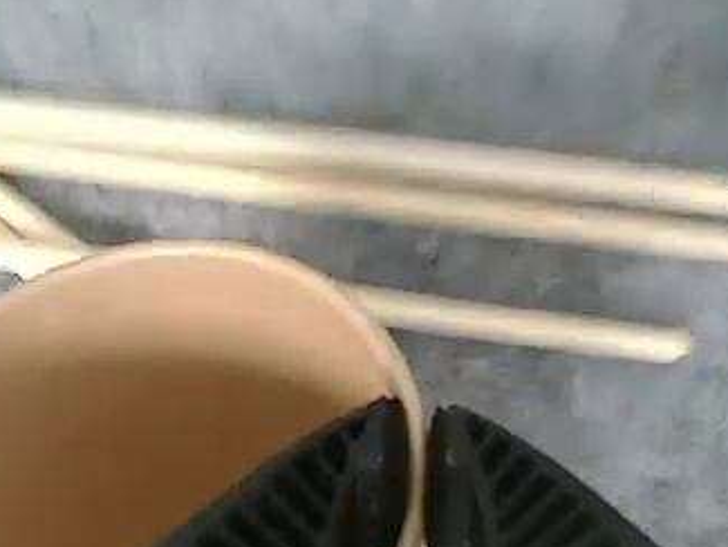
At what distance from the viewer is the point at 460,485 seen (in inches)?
4.74

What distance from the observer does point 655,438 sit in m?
0.220

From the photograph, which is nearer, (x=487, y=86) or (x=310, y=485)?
(x=310, y=485)

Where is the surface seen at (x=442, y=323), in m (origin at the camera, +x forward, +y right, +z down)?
(0.209, 0.016, 0.010)

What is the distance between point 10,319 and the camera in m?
0.159

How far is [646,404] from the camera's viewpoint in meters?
0.217

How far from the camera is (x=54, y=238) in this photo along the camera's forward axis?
0.211 metres

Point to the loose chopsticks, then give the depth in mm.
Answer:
(321, 149), 200 mm

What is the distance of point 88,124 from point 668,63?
111mm

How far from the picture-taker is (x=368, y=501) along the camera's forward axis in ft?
0.388

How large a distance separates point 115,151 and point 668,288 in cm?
11.4

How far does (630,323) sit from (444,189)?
0.162 ft

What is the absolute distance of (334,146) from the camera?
0.655 feet

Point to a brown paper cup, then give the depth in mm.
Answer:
(30, 501), 171 mm

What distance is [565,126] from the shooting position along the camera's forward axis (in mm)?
196

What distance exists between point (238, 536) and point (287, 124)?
0.363 ft

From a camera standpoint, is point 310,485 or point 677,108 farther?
point 677,108

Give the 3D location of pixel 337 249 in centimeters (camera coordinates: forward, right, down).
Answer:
(20.9, -0.5, -0.5)
